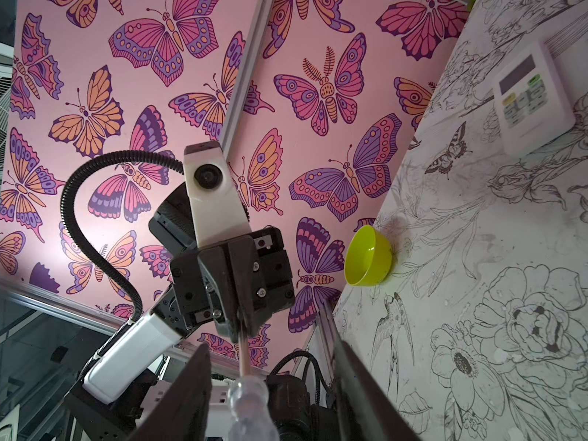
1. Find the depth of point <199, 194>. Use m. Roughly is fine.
0.19
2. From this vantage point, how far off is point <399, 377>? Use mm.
368
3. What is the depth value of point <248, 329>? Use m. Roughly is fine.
0.14
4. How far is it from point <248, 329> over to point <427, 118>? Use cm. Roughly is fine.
53
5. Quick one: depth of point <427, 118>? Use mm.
513
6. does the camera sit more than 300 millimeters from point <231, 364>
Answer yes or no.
yes
